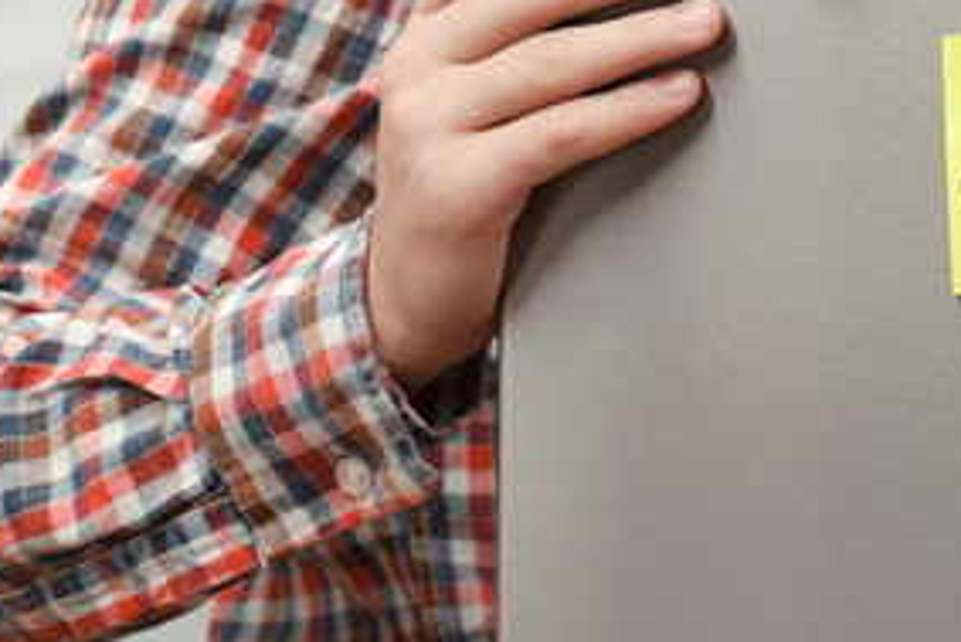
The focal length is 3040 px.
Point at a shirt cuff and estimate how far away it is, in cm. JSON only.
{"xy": [314, 399], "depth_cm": 93.5}
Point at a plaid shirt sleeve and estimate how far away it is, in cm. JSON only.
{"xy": [195, 191], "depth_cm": 101.7}
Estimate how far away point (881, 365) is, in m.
0.835
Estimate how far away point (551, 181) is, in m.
0.857
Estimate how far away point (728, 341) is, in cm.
84.1
